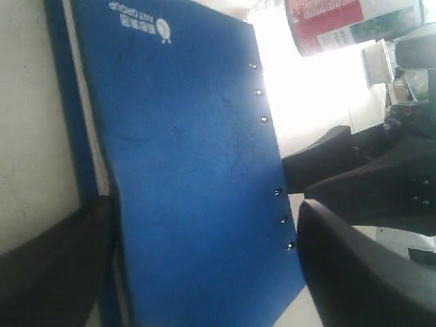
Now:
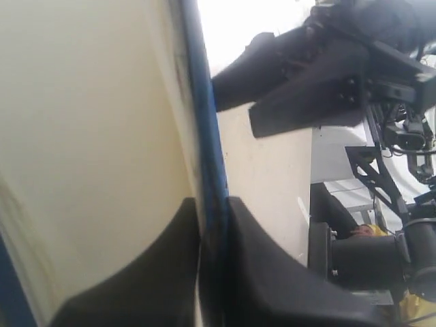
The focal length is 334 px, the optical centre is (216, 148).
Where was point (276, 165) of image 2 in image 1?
hidden
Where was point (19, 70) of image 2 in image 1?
hidden
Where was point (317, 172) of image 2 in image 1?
hidden
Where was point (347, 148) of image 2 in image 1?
[410, 249]
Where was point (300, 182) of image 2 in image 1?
hidden
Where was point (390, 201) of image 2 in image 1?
out of view
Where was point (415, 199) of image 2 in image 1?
out of view
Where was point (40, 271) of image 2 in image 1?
out of view
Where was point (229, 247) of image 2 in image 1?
on the gripper
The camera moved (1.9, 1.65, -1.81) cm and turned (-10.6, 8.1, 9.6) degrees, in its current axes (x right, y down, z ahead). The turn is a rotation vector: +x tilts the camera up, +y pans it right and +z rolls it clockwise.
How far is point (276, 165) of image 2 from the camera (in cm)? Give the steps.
Match in image 1: hidden, so can't triangulate
Depth ≈ 43.3 cm
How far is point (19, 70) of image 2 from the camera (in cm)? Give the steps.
Match in image 1: hidden, so can't triangulate
Depth ≈ 15.2 cm
